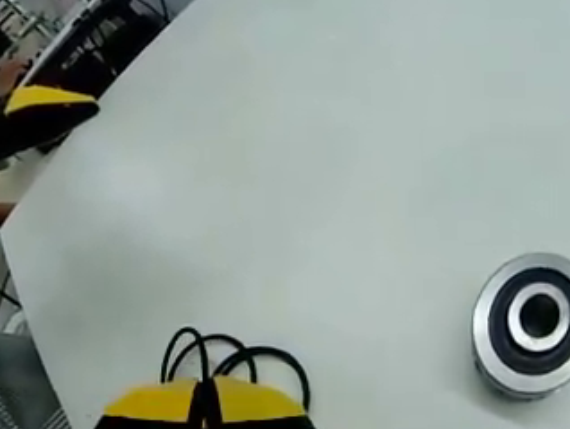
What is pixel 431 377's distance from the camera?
11.0 cm

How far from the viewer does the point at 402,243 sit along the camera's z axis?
5.70 inches

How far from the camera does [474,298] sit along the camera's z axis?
4.63 inches

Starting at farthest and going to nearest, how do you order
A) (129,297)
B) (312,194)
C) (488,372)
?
(129,297) > (312,194) > (488,372)

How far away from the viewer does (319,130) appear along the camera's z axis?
0.682 ft

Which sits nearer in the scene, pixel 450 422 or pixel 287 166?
pixel 450 422

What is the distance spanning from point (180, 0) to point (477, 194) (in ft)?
7.578

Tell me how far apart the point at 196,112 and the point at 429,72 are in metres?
0.190

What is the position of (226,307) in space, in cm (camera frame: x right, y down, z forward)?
(-2.5, 4.2, 16.7)

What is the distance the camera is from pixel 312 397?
0.125 metres

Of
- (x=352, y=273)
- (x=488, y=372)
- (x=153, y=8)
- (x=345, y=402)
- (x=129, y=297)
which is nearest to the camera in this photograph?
(x=488, y=372)

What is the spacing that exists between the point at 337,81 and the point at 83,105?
150 mm

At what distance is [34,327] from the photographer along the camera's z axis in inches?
9.23

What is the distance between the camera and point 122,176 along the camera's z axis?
0.300 metres

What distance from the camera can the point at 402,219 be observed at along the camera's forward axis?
0.151m

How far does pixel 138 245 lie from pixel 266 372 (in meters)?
0.132

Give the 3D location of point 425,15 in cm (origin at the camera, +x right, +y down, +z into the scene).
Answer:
(10.3, -13.0, 22.1)

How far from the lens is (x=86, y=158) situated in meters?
0.377

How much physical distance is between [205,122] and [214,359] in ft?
0.610

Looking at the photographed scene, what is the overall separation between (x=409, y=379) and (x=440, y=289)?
0.033m

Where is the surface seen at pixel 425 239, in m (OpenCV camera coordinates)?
(0.055, 0.010, 0.140)

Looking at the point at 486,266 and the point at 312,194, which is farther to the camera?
the point at 312,194
